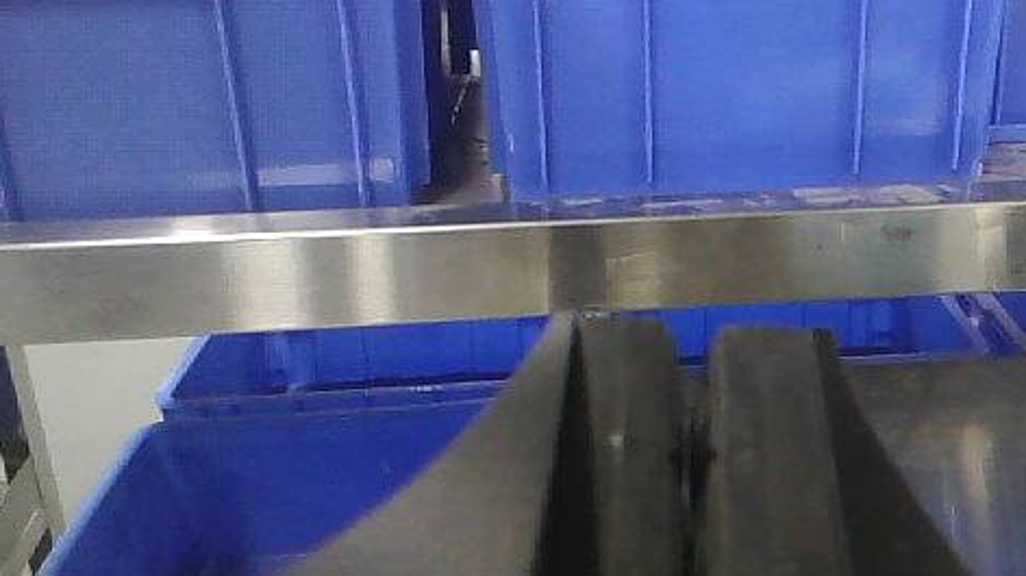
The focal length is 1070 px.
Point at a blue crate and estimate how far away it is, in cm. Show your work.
Pixel: (661, 59)
Endpoints: (478, 41), (999, 21)
Size in the image = √((999 − 478)² + (41 − 21)²) = 521 px
Real size ≈ 31.4 cm
Depth = focal length × real size / size in the image = 1070 × 31.4 / 521 = 64.5 cm
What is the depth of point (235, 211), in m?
0.641
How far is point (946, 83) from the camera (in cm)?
65.9
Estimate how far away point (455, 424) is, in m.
1.145
